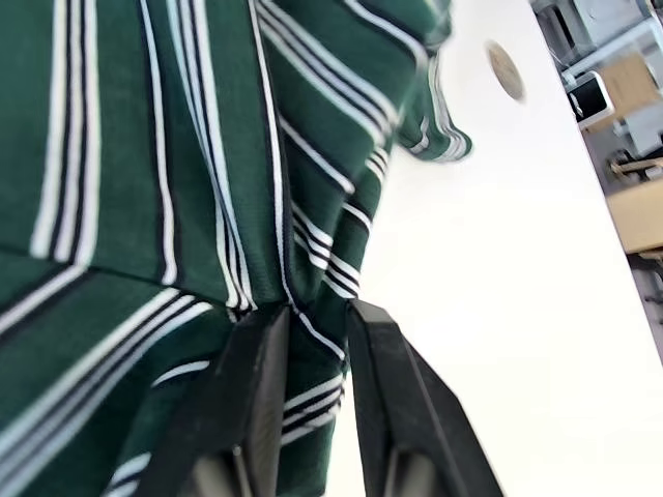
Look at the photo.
Tell me how far into the scene the surface at (68, 118) sits, measured from the camera. Answer in centimetres.
8.0
Is the surface at (377, 129) set back farther from the camera than the surface at (32, 369)?
Yes
How far away from the viewer does the surface at (310, 174) sit, in centimetres?
9.9
